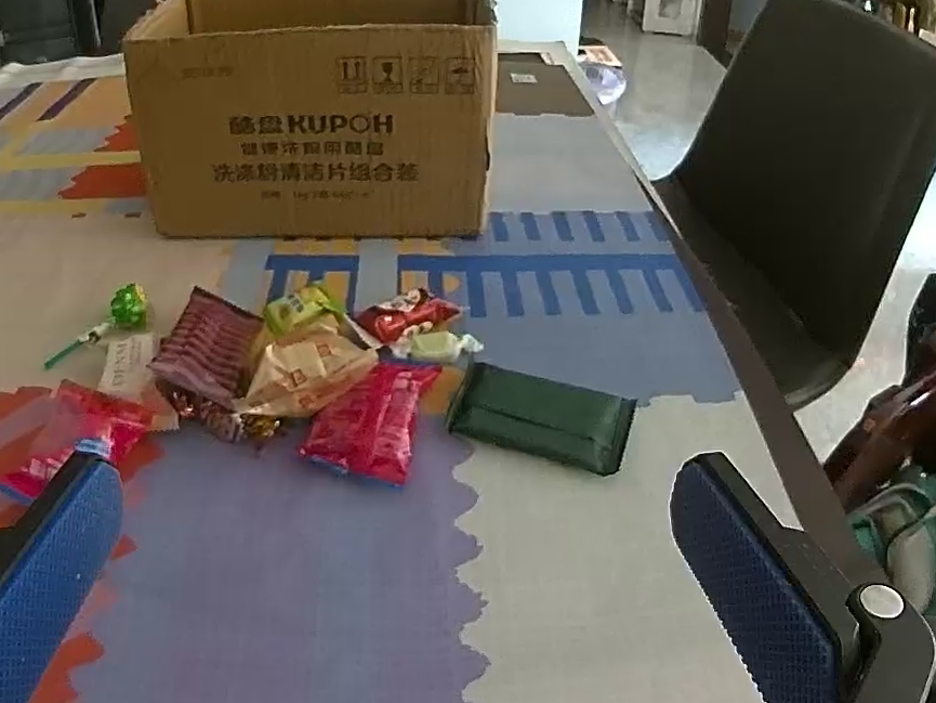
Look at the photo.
how long is the thing, the dark green packet
A. 3.5 inches
B. 2.1 inches
A
what's the real distance the dark green packet at (505, 408) to the cardboard box at (337, 105)
A. 3.0 inches
B. 8.0 inches
C. 4.9 inches
B
how far away is the cardboard box at (337, 105) from the camera in this shot
A. 4.9 inches
B. 10.6 inches
C. 7.3 inches
D. 15.6 inches
D
Estimate depth: the dark green packet.
A. 8.9 inches
B. 17.6 inches
C. 12.5 inches
C
